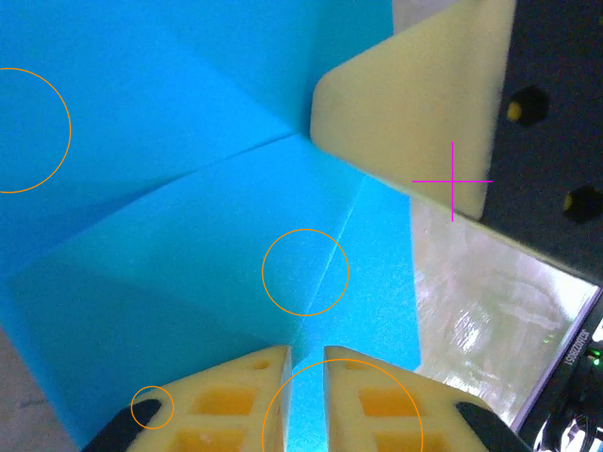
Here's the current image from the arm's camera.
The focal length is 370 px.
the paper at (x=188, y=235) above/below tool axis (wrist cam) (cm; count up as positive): 3.6
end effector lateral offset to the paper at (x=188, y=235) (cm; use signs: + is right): -2.3
